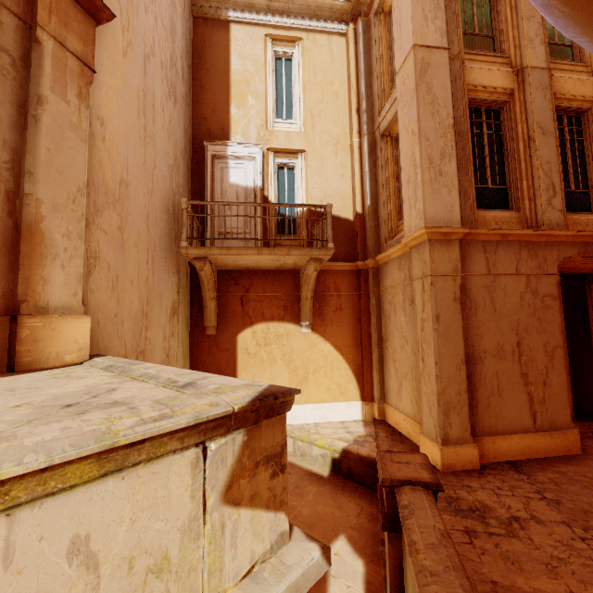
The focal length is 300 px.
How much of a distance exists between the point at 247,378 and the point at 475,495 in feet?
18.7

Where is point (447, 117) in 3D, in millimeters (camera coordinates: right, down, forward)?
(3135, -3711, 6137)

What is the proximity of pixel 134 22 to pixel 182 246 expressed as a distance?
4128mm

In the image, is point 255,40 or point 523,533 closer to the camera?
point 523,533

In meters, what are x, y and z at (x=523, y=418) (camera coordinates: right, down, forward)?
(4.58, 2.46, 5.99)

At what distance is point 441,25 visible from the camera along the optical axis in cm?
632

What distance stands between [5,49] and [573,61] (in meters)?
11.2

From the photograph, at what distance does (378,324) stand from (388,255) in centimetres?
204

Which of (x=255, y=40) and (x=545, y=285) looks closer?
(x=545, y=285)

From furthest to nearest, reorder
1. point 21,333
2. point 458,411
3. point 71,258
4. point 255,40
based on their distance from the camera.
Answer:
point 255,40
point 458,411
point 71,258
point 21,333

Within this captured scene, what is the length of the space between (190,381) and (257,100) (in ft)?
32.5

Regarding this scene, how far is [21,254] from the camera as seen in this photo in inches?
122

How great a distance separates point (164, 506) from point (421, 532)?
81.2 inches

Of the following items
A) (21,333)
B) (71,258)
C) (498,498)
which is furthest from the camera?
(498,498)

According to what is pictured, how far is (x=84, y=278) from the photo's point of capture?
394 cm

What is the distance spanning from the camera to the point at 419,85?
6.11 metres

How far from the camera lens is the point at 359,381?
349 inches

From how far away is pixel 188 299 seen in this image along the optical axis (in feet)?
27.3

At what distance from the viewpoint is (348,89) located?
9.66m

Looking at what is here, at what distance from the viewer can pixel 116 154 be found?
4.76 meters

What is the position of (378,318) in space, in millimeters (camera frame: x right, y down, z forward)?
(2381, 632, 8609)

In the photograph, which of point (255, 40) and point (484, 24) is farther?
point (255, 40)

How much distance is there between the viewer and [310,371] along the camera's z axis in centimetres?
870
